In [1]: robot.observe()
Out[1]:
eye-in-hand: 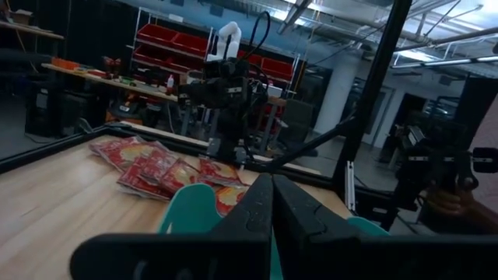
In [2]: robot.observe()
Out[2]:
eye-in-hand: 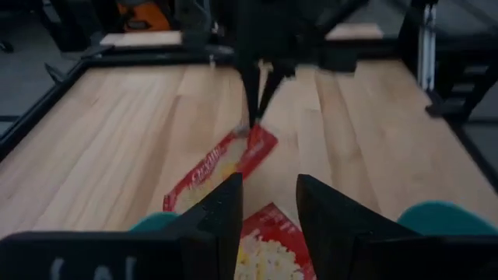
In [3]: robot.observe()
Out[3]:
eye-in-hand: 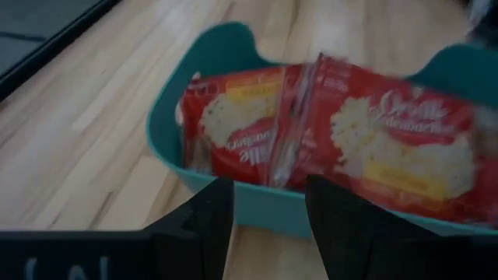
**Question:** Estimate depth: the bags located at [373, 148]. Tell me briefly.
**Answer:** 18 cm or so.

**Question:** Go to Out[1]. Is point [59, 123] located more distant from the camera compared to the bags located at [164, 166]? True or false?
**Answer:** true

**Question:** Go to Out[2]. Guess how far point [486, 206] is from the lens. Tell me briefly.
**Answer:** Around 31 cm.

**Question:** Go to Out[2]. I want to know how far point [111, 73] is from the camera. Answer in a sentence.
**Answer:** The camera is 57 cm from point [111, 73].

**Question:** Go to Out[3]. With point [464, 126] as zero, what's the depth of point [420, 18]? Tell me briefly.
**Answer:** Around 30 cm deeper.

